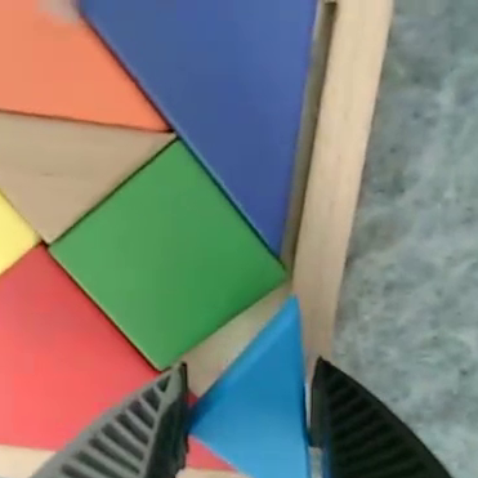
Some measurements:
The dark-blue triangle at <220, 89> has a depth from the camera of 0.107 meters.
In camera coordinates, the red triangle at <16, 348> has a depth of 0.129 meters.
The green square has a width of 0.036 meters.
From where the picture was taken, the tray is about 0.113 meters away.
The range from the camera to the green square is 0.120 meters.
